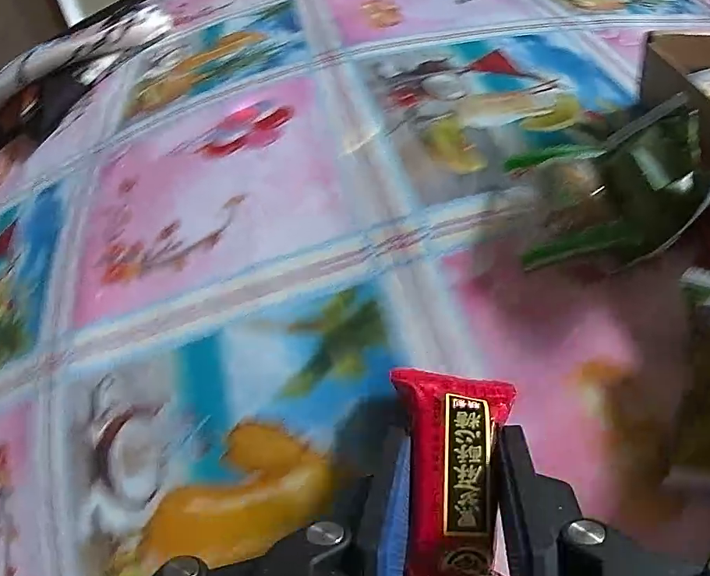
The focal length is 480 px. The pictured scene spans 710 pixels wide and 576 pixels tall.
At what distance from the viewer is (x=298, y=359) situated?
0.149m

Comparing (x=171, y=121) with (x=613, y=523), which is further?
(x=171, y=121)

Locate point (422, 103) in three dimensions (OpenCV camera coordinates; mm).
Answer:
(29, -87, 213)

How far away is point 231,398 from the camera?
5.76 inches

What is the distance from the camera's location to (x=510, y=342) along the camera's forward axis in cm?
13.8

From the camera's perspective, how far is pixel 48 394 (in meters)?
0.164

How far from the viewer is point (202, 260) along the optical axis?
18.2 cm

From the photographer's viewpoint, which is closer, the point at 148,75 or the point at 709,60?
the point at 709,60

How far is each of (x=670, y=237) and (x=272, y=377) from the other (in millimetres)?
132

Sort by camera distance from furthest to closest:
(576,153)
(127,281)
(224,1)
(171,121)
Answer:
(224,1)
(171,121)
(127,281)
(576,153)

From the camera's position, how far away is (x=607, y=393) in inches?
4.82

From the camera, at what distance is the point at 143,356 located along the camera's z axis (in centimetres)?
16.3

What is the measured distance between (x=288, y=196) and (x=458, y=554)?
146 millimetres

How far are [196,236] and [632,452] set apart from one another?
6.92 inches

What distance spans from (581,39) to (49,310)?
0.318 m

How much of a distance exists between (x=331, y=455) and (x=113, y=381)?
90 mm

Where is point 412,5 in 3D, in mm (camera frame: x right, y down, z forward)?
(30, -193, 286)

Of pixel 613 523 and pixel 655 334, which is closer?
pixel 613 523

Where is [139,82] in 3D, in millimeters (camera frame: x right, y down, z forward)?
(-161, -146, 299)

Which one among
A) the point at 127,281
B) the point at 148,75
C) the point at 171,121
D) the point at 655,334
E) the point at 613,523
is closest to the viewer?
the point at 613,523

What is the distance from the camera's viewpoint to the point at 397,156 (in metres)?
0.194

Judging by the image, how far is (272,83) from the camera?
0.817 feet

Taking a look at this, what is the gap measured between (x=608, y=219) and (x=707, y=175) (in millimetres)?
37
